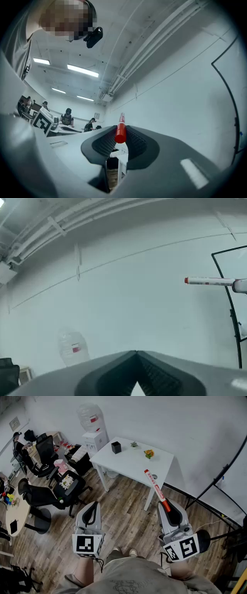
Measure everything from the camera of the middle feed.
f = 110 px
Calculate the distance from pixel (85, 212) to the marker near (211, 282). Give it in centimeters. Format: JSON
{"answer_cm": 166.1}
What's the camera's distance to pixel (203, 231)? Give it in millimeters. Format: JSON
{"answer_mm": 1131}
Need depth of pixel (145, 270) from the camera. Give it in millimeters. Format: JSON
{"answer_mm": 1269}
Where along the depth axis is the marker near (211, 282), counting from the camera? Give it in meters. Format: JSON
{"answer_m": 0.173}
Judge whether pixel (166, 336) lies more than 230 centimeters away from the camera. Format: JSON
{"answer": false}
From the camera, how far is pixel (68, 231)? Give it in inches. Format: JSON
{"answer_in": 54.2}
